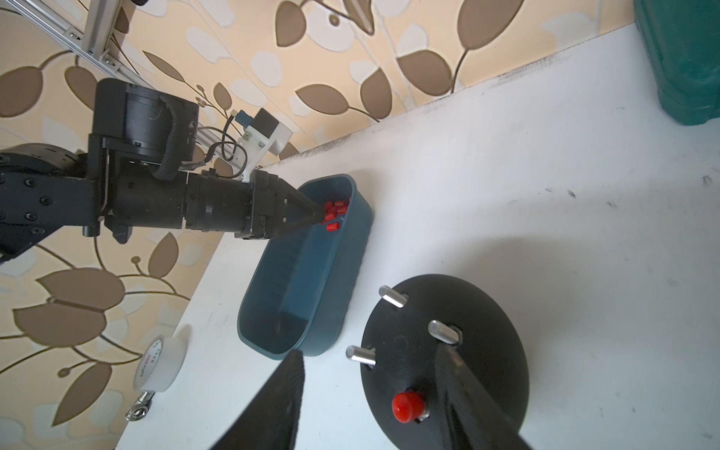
Please tell me the depth of the spot at [378, 20] as seen from the camera.
[A] 83.3 centimeters
[B] 38.4 centimeters
[B]
I need the actual distance from the spot at [541, 196] to the spot at [624, 340], not the on-screen one.
[A] 13.2 centimeters
[B] 28.8 centimeters
[C] 6.0 centimeters
[D] 62.7 centimeters
[A]
Using depth, how far is the spot at [495, 308] from the spot at [564, 334]?
[A] 19.2 centimeters
[B] 8.9 centimeters
[B]
Estimate the distance from the camera to the spot at [429, 134].
[A] 40.8 centimeters
[B] 68.3 centimeters
[A]
Tell me if the spot at [495, 308] is beyond 20 centimeters from the camera.
[A] No
[B] Yes
[A]
the spot at [541, 196] further from lens than the spot at [301, 284]
[A] Yes
[B] No
[B]
What distance separates the spot at [564, 334] from the camera?
[A] 36.0 centimeters
[B] 20.4 centimeters
[B]
How far into the scene is the spot at [624, 340], counting from the camera?
[A] 37.7 centimeters
[B] 18.3 centimeters
[C] 8.9 centimeters
[B]
